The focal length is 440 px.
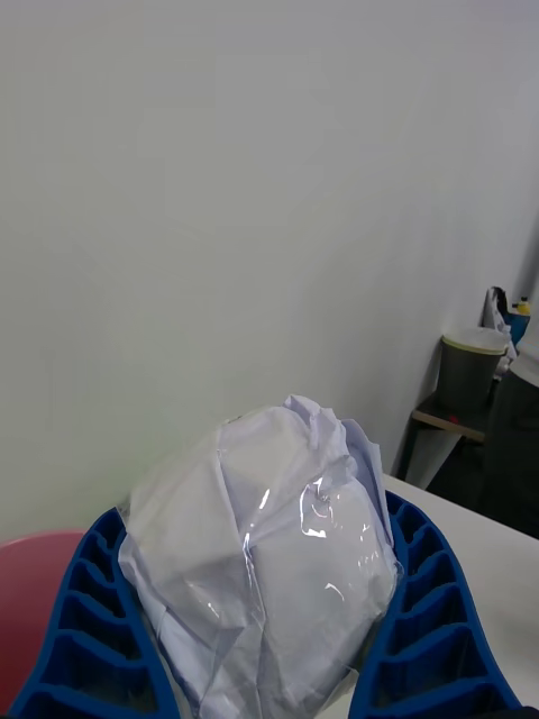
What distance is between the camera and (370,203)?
0.809 metres

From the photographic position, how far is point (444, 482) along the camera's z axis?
242.1 cm

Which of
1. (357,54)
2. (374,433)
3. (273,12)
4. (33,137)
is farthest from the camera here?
(374,433)

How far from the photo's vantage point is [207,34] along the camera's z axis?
0.417 metres

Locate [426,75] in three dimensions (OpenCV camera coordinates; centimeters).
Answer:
(31.2, -56.4, 86.2)

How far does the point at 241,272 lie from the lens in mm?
562

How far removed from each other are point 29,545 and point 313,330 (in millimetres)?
545

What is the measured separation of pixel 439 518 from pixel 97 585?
78.0 cm

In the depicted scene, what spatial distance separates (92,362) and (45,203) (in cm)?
14.4

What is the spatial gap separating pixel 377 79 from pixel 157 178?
19.48 inches

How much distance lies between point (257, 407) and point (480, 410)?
1.181 m

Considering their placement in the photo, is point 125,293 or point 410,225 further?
point 410,225

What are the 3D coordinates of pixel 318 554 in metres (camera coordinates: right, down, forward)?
(0.010, 0.039, 0.090)

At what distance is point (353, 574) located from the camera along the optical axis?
91 millimetres

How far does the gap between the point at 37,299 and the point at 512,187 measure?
205.9 centimetres

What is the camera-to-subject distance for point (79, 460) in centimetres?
43.0

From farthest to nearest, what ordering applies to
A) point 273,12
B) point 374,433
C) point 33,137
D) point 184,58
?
1. point 374,433
2. point 273,12
3. point 184,58
4. point 33,137

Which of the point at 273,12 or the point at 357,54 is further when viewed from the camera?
the point at 357,54

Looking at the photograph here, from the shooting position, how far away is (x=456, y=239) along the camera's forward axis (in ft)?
4.547

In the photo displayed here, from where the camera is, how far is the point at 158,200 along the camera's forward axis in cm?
42.7

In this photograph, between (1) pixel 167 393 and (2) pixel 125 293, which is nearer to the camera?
(2) pixel 125 293

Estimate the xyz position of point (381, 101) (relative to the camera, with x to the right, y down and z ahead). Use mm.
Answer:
(191, -439, 740)

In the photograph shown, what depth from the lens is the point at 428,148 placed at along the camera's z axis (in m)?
0.974
